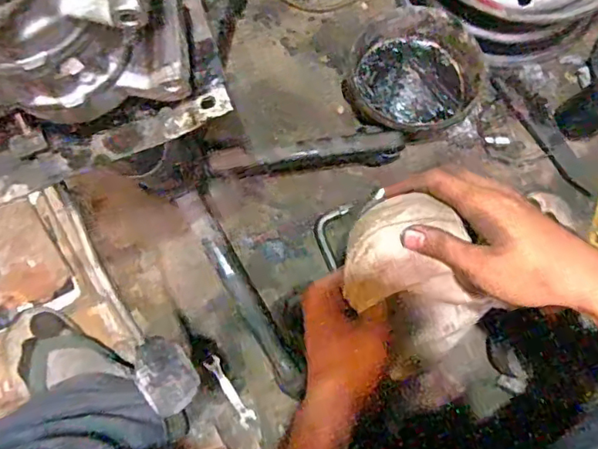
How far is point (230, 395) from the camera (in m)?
0.73
